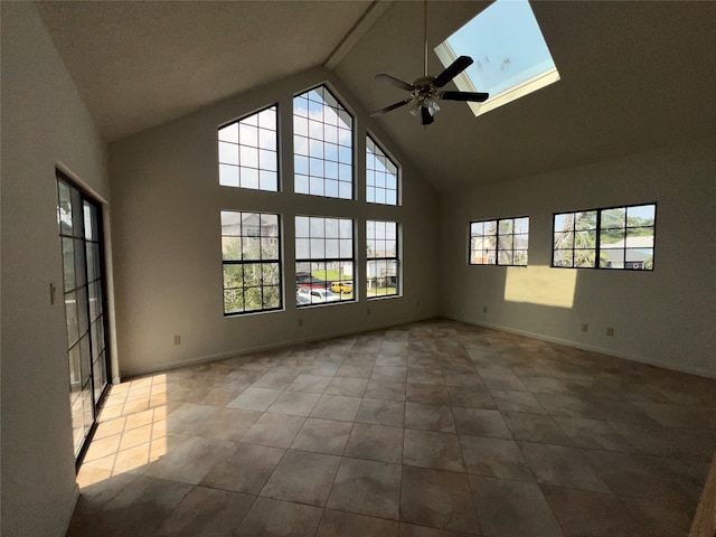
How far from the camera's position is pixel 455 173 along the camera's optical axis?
5930 mm

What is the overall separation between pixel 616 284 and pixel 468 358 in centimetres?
237

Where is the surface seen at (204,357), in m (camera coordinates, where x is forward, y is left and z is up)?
(4.16, 2.13, -1.23)

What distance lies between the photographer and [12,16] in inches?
53.3

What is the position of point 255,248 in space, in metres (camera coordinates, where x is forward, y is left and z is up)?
(4.59, 1.56, 0.30)

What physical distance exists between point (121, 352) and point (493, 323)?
5986 mm

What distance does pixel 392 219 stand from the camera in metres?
6.03

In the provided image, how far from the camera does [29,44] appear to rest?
4.97ft

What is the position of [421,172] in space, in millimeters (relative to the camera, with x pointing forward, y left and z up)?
(6438, -1353, 2047)

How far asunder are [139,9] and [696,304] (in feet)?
20.3

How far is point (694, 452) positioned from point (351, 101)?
601 centimetres

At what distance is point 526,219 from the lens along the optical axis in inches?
210

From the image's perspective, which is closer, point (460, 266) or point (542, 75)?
point (542, 75)

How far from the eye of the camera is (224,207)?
4.22m

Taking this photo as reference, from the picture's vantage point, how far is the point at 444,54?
3.92 metres

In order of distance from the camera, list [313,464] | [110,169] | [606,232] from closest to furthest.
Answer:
[313,464]
[110,169]
[606,232]

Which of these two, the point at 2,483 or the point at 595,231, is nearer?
the point at 2,483

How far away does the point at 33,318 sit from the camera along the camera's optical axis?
1.44 m

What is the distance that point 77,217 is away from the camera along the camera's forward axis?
103 inches

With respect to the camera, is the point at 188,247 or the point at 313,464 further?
the point at 188,247

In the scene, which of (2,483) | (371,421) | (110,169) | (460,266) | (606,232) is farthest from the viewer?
(460,266)

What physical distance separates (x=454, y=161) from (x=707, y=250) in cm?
358

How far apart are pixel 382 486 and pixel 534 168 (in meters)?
5.14
